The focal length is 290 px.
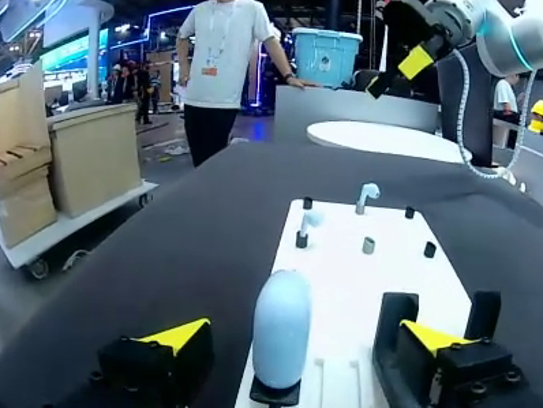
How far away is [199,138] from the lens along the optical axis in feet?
4.927

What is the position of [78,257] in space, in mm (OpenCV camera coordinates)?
(-1164, 295, 1414)

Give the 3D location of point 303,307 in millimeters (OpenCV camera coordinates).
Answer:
(12, 41, 108)

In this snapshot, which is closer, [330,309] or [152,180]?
[330,309]

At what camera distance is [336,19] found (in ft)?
8.091

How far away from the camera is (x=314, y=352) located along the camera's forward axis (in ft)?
0.465

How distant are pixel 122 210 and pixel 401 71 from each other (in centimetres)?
210.3

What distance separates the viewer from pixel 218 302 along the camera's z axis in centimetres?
19.2

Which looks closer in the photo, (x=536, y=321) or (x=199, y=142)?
(x=536, y=321)

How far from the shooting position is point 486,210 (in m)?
0.347

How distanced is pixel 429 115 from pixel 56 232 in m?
2.155

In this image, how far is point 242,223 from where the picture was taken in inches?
12.07

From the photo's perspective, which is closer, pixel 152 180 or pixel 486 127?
pixel 486 127

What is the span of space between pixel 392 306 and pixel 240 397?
3.54 inches

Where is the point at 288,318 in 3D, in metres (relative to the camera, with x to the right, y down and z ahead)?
(0.006, 0.043, 0.103)

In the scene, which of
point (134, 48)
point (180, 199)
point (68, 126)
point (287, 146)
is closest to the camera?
point (180, 199)

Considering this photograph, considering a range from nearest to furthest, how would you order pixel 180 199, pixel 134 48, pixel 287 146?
pixel 180 199, pixel 287 146, pixel 134 48

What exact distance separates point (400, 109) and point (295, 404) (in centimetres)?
151.0

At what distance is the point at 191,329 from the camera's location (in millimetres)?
92

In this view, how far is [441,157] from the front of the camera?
2.572 feet

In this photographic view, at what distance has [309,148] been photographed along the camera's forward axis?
65.6cm

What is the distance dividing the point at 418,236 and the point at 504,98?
358.0cm

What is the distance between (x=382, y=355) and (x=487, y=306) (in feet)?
0.231
